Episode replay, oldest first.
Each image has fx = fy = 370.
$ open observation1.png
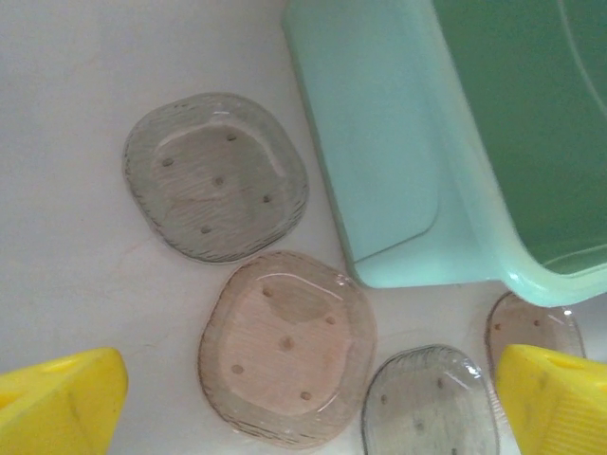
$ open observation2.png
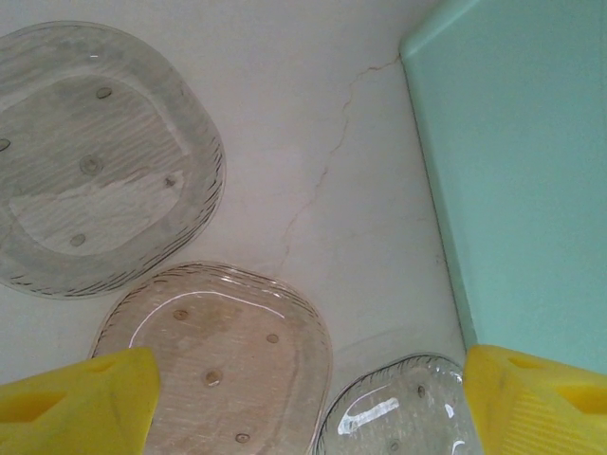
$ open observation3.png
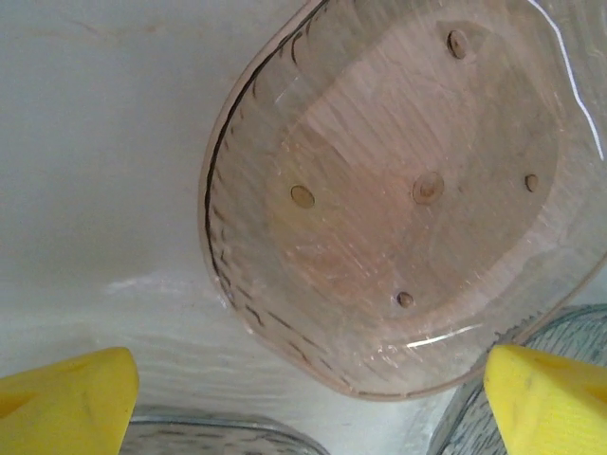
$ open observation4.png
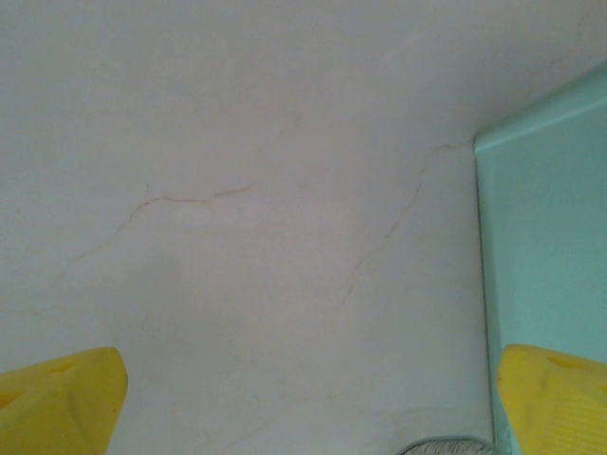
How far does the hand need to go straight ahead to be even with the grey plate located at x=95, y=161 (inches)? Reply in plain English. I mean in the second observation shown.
The forward distance from the fingertips along the gripper's pointing direction to the grey plate located at x=95, y=161 is 5.8 inches.
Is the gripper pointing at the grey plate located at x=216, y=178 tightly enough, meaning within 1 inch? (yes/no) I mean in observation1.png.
no
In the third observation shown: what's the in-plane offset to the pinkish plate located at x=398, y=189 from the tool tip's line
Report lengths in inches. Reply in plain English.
The sideways and vertical offset from the gripper's axis to the pinkish plate located at x=398, y=189 is 1.2 inches to the right and 1.1 inches up.
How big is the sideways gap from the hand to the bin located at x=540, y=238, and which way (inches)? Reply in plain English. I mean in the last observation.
Lining my fingers up with the bin located at x=540, y=238 takes a sideways move of 6.8 inches to the right.
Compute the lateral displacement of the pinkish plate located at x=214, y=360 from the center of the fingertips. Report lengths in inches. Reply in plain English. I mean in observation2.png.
With respect to the gripper tips, the lateral displacement of the pinkish plate located at x=214, y=360 is 2.3 inches to the left.
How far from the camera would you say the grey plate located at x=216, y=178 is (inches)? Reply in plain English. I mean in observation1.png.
The distance between the lens and the grey plate located at x=216, y=178 is 12.9 inches.
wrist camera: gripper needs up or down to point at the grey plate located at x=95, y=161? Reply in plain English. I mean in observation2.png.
In the camera picture, the jaws need to travel toward the grey plate located at x=95, y=161 by going up.
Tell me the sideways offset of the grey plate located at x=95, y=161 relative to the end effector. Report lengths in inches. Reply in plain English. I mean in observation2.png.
For the fingers to line up with the grey plate located at x=95, y=161, the hand should shift 5.0 inches to the left.
